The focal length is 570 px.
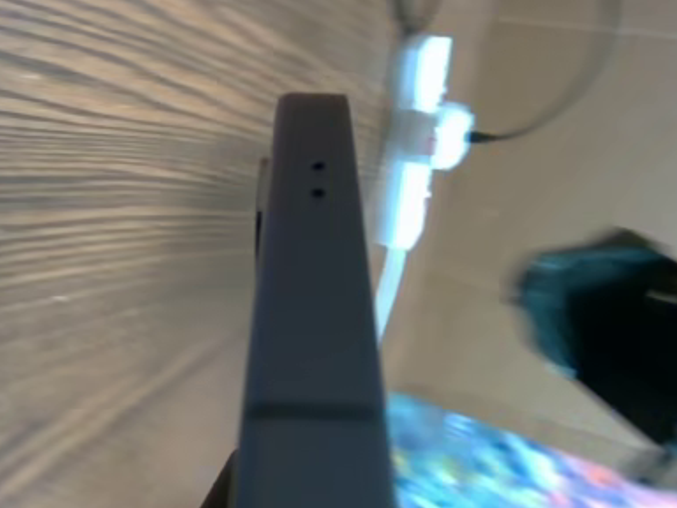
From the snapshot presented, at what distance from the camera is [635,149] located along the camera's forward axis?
0.829m

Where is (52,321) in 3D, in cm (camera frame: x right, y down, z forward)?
(-10.2, 2.4, 19.4)

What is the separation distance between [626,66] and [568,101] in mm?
80

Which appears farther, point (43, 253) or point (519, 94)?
point (519, 94)

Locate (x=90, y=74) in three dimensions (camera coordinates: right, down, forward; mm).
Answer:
(-83, -60, 185)

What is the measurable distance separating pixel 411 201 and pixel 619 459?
0.596 m

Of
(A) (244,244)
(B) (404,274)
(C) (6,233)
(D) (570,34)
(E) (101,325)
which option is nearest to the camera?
(C) (6,233)

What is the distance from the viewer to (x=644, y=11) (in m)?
0.807

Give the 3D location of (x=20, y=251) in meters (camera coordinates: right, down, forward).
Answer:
(-0.102, -0.001, 0.174)

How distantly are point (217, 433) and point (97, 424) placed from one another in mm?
125

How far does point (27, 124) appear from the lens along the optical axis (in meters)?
0.166

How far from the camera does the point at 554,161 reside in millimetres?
866

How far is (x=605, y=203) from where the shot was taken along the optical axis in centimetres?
85.0

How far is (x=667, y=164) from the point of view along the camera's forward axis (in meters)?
0.818

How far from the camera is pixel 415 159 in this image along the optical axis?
54.0 centimetres

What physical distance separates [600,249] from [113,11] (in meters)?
0.201

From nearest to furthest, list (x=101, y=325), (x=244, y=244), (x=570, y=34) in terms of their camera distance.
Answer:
(x=101, y=325) < (x=244, y=244) < (x=570, y=34)

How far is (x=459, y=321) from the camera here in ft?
3.102

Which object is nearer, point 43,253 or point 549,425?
point 43,253

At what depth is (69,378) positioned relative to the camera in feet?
0.688

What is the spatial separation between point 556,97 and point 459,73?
18.1cm

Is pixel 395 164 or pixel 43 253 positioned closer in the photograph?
pixel 43 253

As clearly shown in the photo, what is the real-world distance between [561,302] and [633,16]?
729 millimetres
